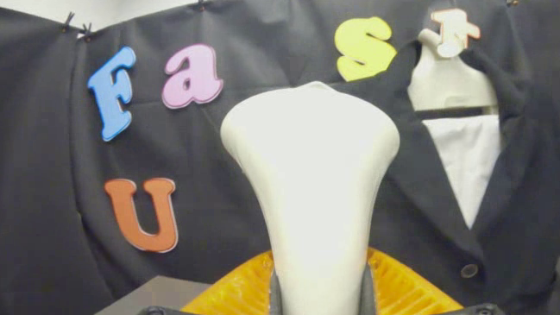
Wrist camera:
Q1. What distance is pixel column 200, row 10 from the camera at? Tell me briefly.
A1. Somewhere near 84.3 centimetres.

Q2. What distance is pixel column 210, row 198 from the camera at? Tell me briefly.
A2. Somewhere near 81.6 centimetres.

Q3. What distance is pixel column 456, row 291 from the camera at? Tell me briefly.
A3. Somewhere near 26.1 centimetres.

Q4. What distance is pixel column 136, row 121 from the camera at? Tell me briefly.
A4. Somewhere near 86.4 centimetres.

